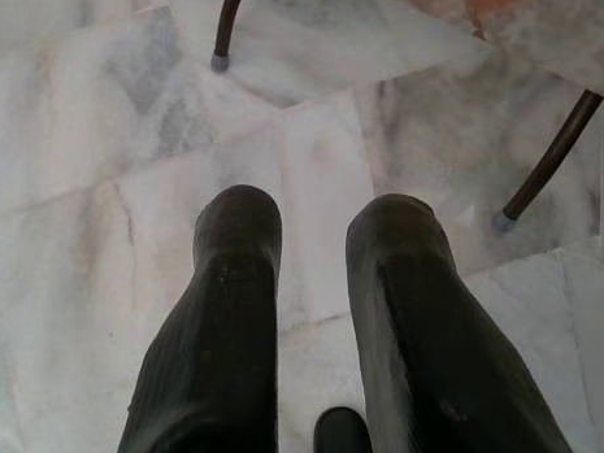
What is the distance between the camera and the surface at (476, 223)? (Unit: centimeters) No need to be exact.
70

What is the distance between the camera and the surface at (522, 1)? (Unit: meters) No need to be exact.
0.46

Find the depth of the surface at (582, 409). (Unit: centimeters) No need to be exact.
65

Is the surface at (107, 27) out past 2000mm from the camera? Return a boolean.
False

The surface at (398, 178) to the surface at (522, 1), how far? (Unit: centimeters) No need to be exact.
30

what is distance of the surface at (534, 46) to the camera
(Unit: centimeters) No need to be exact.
49

